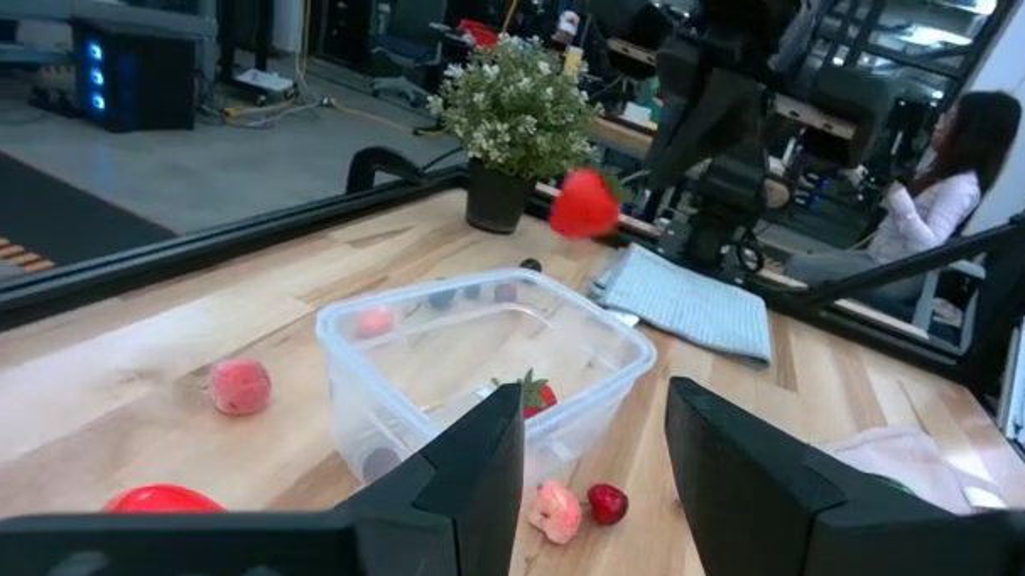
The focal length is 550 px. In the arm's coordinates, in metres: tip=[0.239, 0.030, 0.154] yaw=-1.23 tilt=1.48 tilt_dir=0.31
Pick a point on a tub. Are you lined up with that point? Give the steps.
Tub: at (487, 365)
Spot straight below the gripper: below the image
Offset right in the image ≈ -0.004 m
Offset up in the image ≈ 0.253 m
Image right, in the arm's axes = (cos(yaw), sin(yaw)) = (cos(-1.23), sin(-1.23)) = (0.334, -0.942)
Image up, in the arm's axes = (-sin(yaw), cos(yaw)) = (0.942, 0.334)
Move = offset right × image right + offset up × image up = -0.004 × (0.334, -0.942) + 0.253 × (0.942, 0.334) = (0.237, 0.088) m
Goal = tip + move = (0.239, 0.030) + (0.237, 0.088) = (0.476, 0.118) m
Distance to move = √(0.237² + 0.088²) = 0.253 m
Lined up (within 0.02 m)? 0.253 ≥ 0.02, so no
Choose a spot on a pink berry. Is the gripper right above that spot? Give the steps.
Pink berry: at (238, 387)
Spot straight below the gripper: below the image
Offset right in the image ≈ -0.136 m
Offset up in the image ≈ 0.159 m
Image right, in the arm's axes = (cos(yaw), sin(yaw)) = (cos(-1.23), sin(-1.23)) = (0.334, -0.942)
Image up, in the arm's axes = (-sin(yaw), cos(yaw)) = (0.942, 0.334)
Move = offset right × image right + offset up × image up = -0.136 × (0.334, -0.942) + 0.159 × (0.942, 0.334) = (0.104, 0.181) m
Goal = tip + move = (0.239, 0.030) + (0.104, 0.181) = (0.343, 0.211) m
Distance to move = √(0.104² + 0.181²) = 0.209 m
Lined up (within 0.02 m)? 0.209 ≥ 0.02, so no
